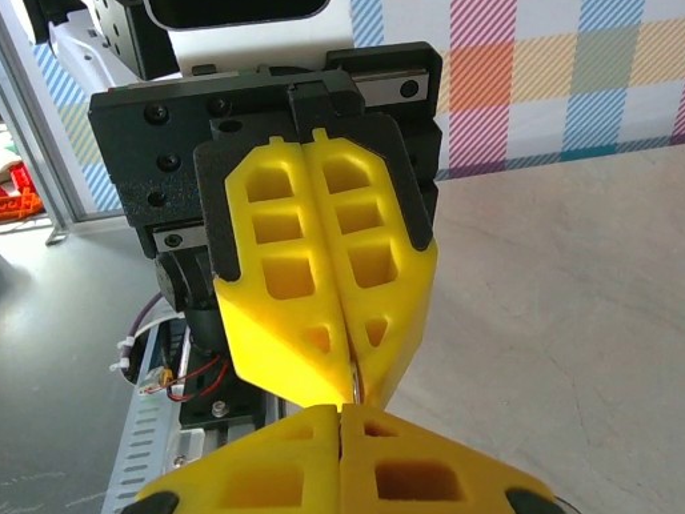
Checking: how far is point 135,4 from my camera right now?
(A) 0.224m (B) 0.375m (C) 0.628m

A

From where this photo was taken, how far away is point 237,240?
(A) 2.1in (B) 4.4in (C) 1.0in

B

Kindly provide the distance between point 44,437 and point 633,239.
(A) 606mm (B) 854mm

A

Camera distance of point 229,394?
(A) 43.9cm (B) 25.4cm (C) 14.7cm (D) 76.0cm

A

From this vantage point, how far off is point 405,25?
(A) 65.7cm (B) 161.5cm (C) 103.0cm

A

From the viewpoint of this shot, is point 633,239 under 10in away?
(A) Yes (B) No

B

